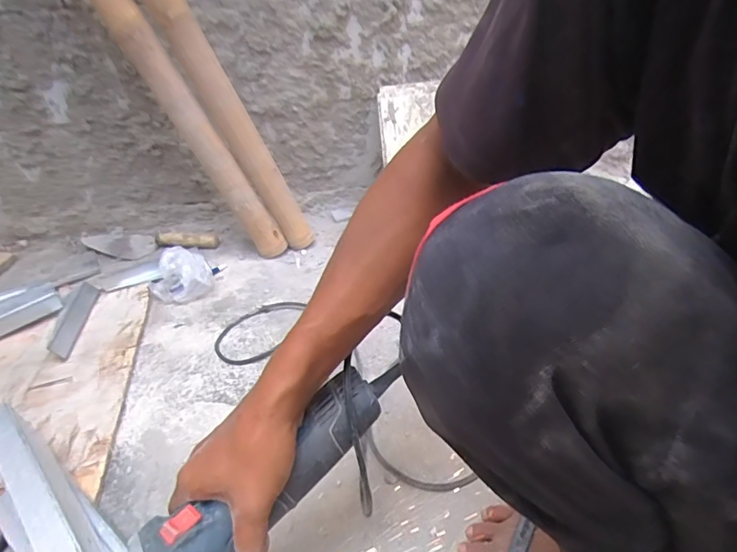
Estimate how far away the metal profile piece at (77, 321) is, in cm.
81.4
